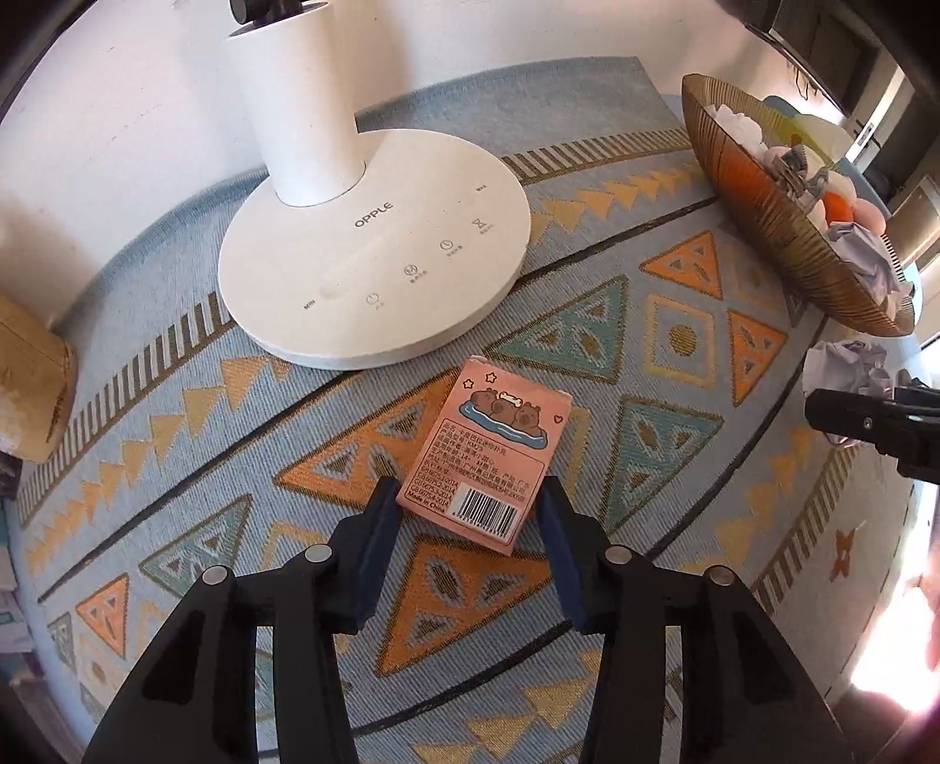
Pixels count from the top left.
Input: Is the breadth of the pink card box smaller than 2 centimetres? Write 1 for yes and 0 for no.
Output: 0
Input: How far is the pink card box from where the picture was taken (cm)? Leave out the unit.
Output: 11.3
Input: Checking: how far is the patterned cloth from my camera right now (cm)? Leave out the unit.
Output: 10.4
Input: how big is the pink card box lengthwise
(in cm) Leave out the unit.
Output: 5.6
